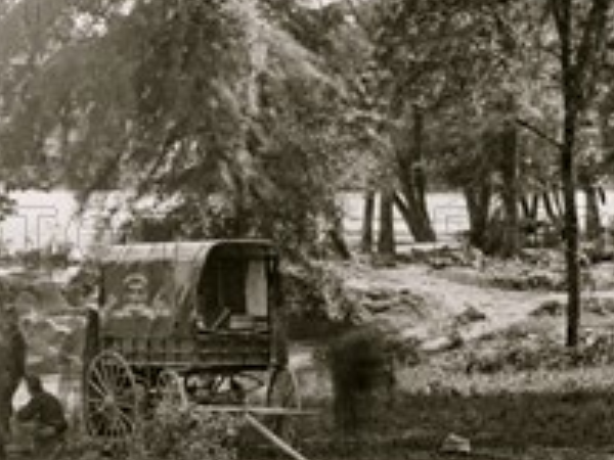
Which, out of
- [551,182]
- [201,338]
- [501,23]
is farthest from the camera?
[551,182]

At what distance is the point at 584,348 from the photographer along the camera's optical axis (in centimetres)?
3979

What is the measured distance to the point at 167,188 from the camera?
34734mm

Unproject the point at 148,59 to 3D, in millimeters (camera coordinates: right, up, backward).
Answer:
(-2744, 2964, -34569)

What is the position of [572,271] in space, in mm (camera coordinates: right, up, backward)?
(5149, -806, -39535)

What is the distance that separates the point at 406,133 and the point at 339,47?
2364cm

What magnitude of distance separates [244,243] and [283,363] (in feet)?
5.96

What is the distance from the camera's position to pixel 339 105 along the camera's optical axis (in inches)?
1424

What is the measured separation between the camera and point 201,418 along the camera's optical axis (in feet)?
72.4

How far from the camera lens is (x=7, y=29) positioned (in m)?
37.7

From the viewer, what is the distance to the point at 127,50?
34751mm

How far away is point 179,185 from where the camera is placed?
34.4m

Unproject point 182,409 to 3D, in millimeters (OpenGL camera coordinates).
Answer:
(-1355, -1961, -21744)

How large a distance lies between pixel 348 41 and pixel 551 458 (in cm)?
1377

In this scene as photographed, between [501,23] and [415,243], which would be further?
[415,243]

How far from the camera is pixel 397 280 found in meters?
53.3

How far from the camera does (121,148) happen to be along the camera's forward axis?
117ft

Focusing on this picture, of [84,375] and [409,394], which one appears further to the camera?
[409,394]

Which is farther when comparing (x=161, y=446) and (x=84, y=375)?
(x=84, y=375)

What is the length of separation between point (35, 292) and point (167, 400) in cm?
2794

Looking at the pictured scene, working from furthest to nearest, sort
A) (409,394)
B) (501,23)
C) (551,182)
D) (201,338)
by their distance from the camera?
(551,182) > (501,23) > (409,394) > (201,338)

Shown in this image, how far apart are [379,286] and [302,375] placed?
37.8 feet

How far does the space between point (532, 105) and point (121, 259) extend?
29.2 m
